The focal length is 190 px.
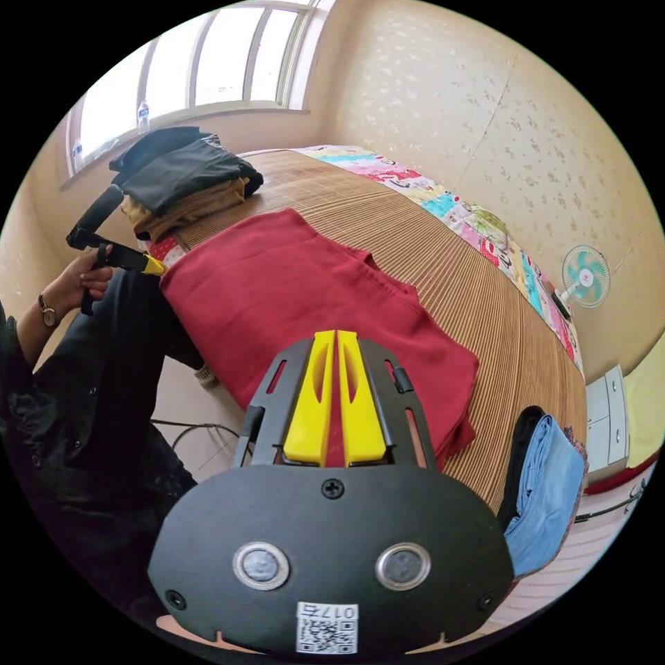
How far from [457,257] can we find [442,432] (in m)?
0.587

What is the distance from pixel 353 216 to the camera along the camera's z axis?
51.8 centimetres

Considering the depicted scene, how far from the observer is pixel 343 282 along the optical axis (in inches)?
13.76

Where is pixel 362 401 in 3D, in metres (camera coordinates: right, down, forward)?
(0.012, 0.028, 0.075)

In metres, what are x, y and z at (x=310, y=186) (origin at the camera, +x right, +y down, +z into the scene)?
(-0.079, -0.535, 0.594)

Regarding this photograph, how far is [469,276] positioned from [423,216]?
339 millimetres

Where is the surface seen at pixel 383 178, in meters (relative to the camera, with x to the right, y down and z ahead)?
(0.278, -0.841, 0.848)

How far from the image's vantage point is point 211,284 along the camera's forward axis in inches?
10.83

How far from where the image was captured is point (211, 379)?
76.3 centimetres

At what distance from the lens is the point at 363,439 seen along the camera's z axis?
62 millimetres

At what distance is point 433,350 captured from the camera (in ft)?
1.015

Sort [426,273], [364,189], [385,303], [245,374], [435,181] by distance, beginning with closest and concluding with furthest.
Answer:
[245,374] → [385,303] → [426,273] → [364,189] → [435,181]

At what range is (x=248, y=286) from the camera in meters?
0.288

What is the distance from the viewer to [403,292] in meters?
0.373

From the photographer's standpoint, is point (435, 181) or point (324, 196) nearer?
point (324, 196)

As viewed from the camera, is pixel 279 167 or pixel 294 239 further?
pixel 279 167

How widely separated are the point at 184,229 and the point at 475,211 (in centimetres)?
154.0

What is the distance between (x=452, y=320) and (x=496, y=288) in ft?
1.197

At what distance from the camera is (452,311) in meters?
0.409

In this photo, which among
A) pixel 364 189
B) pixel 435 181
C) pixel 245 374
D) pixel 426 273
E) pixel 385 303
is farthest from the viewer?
pixel 435 181

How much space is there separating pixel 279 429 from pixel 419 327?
32.5 centimetres

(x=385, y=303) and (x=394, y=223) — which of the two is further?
(x=394, y=223)

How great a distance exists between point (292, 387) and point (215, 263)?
32.1cm
